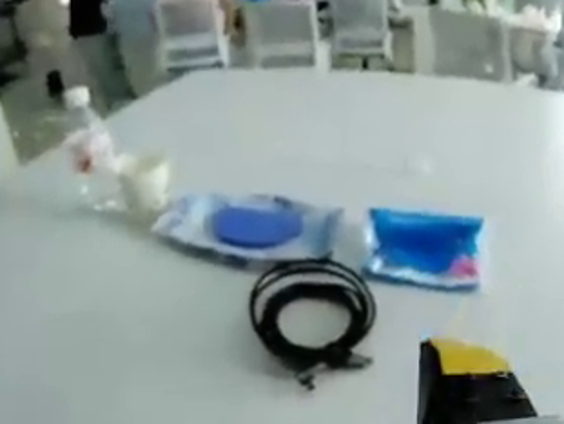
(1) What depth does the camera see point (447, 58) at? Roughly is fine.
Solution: I'd say 176 centimetres.
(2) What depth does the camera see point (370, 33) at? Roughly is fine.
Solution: I'd say 276 centimetres.
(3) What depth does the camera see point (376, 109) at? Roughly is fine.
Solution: I'd say 78 centimetres.
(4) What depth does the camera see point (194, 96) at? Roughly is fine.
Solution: I'd say 96 centimetres.
